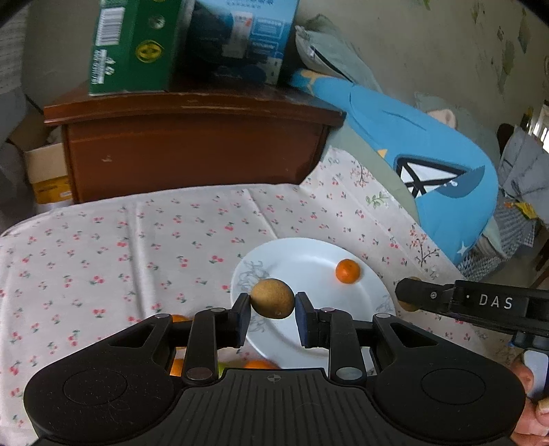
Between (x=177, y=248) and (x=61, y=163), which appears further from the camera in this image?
(x=61, y=163)

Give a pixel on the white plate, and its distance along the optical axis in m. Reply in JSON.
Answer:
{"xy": [302, 261], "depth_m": 0.348}

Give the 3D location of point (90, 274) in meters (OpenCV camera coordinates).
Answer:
(-0.222, 0.045, 0.249)

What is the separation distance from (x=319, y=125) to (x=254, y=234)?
24.0 cm

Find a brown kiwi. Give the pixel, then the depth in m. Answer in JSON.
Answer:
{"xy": [272, 297], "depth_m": 0.144}

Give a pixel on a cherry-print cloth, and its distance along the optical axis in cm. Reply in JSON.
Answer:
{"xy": [137, 247], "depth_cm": 29.9}

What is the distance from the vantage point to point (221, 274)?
0.305 meters

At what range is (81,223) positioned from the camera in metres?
0.299

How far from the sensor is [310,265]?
1.132 ft

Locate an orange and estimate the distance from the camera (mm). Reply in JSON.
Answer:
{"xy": [347, 271], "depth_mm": 320}

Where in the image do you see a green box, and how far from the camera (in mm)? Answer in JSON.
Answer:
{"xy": [132, 45], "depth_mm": 216}

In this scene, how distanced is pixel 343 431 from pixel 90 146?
0.412m

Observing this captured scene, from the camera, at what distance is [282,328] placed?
26.2cm

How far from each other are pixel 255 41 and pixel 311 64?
5.41 inches

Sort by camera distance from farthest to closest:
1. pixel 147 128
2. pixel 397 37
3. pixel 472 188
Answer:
1. pixel 397 37
2. pixel 147 128
3. pixel 472 188

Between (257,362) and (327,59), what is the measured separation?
54.1 cm

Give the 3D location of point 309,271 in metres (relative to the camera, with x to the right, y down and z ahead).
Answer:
(0.046, 0.046, 0.335)

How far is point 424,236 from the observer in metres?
0.318

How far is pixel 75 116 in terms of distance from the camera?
23.5cm

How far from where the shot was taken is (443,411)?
0.039 metres

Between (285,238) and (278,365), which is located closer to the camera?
(278,365)

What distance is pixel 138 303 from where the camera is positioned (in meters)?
0.244

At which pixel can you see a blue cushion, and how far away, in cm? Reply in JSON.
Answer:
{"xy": [439, 178], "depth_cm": 28.9}
